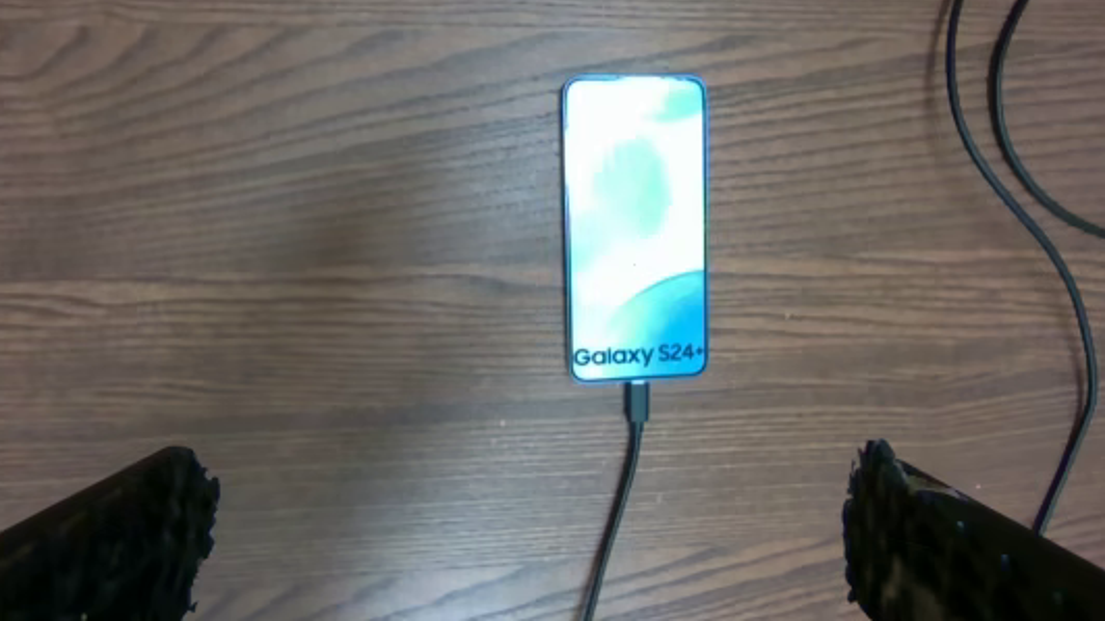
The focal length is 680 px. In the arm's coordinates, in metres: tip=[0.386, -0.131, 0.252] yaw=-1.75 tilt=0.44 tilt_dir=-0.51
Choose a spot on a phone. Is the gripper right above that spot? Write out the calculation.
Phone: at (634, 115)
Going straight down, the gripper lands at: (460, 294)
Gap right in the picture ≈ 0.088 m
Gap up in the picture ≈ 0.092 m
Picture right, in the arm's axes = (cos(yaw), sin(yaw)) = (cos(-1.75), sin(-1.75)) = (-0.178, -0.984)
Picture up, in the arm's axes = (-sin(yaw), cos(yaw)) = (0.984, -0.178)
Move = gap right × picture right + gap up × picture up = 0.088 × (-0.178, -0.984) + 0.092 × (0.984, -0.178) = (0.075, -0.103) m
Goal = tip + move = (0.386, -0.131) + (0.075, -0.103) = (0.461, -0.234) m
Length of the move = √(0.075² + (-0.103)²) = 0.127 m
Lined up (within 0.02 m)? 0.127 ≥ 0.02, so no
